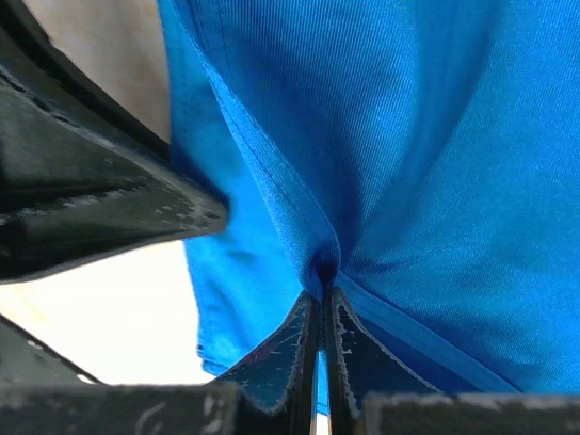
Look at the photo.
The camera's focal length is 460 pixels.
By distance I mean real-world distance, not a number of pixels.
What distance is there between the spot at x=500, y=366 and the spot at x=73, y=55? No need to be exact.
approximately 21 centimeters

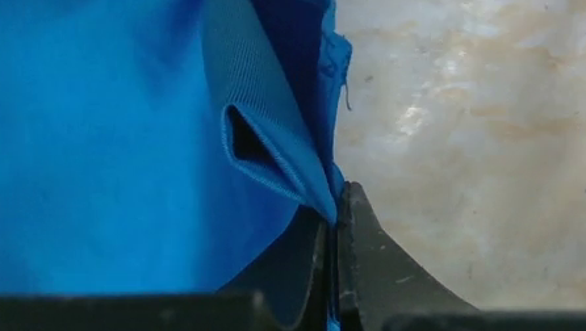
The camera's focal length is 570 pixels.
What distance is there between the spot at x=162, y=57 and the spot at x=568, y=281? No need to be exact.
approximately 22 centimeters

